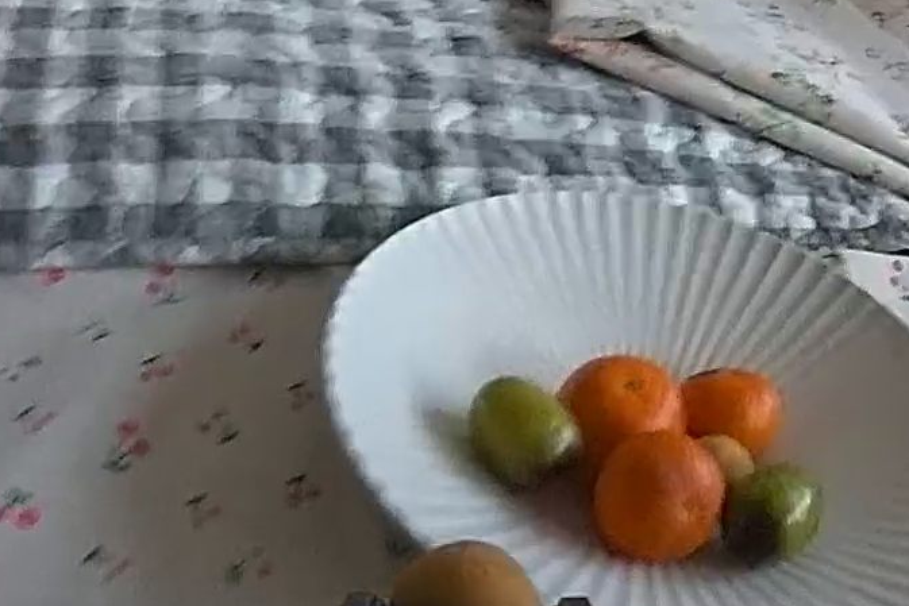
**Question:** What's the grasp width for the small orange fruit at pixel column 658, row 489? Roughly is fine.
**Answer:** 0.04 m

